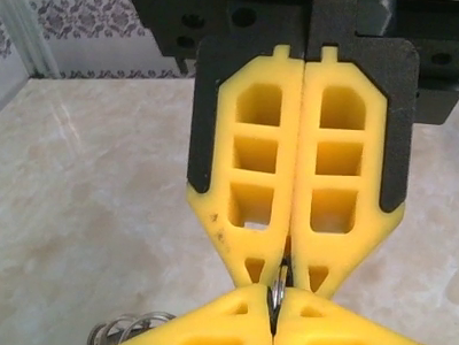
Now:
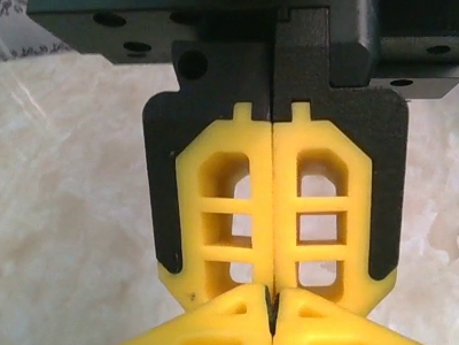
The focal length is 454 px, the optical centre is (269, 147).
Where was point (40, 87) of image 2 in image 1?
[85, 106]
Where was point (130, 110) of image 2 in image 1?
[167, 137]
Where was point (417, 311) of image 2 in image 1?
out of view
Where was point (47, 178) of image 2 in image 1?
[80, 188]
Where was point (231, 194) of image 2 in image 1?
moved
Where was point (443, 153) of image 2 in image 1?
out of view
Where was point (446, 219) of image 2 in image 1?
out of view
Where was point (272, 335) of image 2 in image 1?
on the gripper
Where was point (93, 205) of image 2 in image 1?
[121, 218]
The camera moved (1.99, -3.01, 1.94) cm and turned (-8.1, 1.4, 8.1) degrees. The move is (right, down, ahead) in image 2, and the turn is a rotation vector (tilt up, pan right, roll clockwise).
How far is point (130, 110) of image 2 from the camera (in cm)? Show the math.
In image 1: (167, 137)
Lens distortion: small
Without the rotation = (167, 137) rotated by (8.1, -1.4, -8.1) degrees = (149, 88)
Disparity in y = 88 - 110 = -22 px
Pixels from centre = 88 - 147 = -59 px
Depth = (focal length * move down - pixels from centre * move ahead) / disparity = (454 * (-3.01) - (-59) * 1.94) / (-22) = (-1366.54 - (-114.46)) / (-22) = -1252.08 / (-22) = 56.9 cm
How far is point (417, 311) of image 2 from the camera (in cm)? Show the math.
In image 1: out of view, so can't triangulate
Estimated depth ~ 34.5 cm
